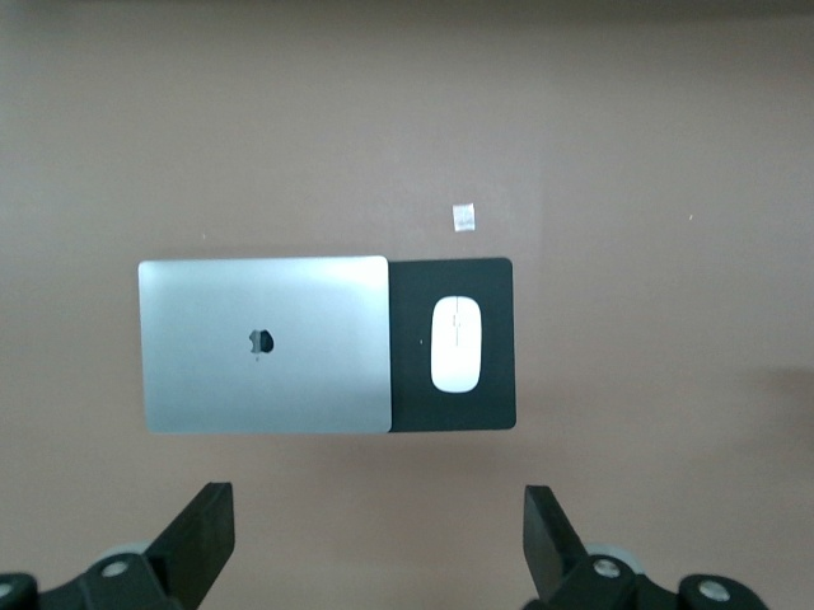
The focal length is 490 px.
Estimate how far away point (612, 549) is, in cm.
54.9
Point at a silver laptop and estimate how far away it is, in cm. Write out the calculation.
Pixel: (258, 343)
Edges: (143, 349), (388, 344)
Size in the image = sqrt((388 - 143)^2 + (349 - 344)^2) = 245 px
True size: about 29.8 cm
Depth = focal length * true size / size in the image = 490 * 29.8 / 245 = 59.6 cm
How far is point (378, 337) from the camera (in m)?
0.583
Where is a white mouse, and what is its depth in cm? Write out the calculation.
Pixel: (455, 314)
Edges: (456, 296), (456, 392)
Size in the image = 392 - 296 = 96 px
True size: about 11.4 cm
Depth = focal length * true size / size in the image = 490 * 11.4 / 96 = 58.2 cm
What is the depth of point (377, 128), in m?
0.582
